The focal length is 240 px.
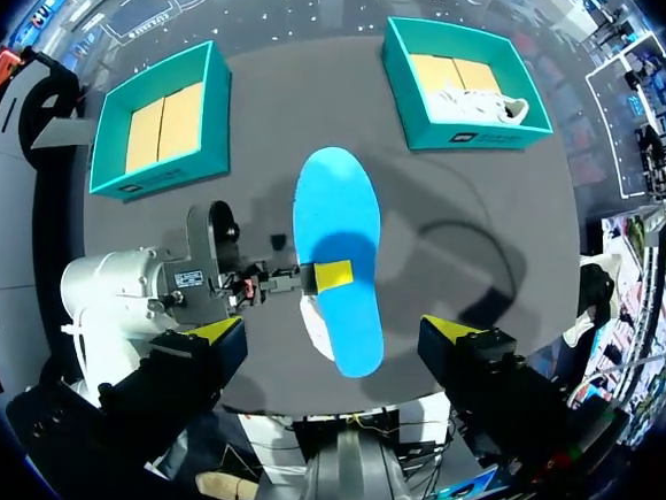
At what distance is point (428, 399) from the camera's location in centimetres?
72.3

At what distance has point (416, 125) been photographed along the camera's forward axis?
416 millimetres

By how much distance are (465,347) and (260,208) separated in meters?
0.486

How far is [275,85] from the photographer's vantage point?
0.484 m

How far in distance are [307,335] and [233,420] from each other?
706 mm

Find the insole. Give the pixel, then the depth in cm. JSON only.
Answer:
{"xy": [339, 255], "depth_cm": 23.5}

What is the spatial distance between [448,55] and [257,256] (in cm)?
73.4

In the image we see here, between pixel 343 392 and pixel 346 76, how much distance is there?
2.487 feet

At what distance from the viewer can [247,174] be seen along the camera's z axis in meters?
0.494

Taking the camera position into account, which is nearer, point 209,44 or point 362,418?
point 209,44

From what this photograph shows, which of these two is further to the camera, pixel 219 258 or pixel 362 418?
pixel 362 418

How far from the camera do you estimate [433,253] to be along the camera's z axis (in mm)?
499

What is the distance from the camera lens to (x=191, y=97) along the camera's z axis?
47.7cm

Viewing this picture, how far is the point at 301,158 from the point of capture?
0.493 meters

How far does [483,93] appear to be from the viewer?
377 millimetres

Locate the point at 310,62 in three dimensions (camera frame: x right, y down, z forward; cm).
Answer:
(-5.7, -47.0, 48.1)

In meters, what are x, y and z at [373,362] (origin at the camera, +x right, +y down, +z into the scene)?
(0.047, 0.132, 0.260)

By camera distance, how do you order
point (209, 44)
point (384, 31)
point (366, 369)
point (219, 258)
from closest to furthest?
point (219, 258) → point (366, 369) → point (209, 44) → point (384, 31)
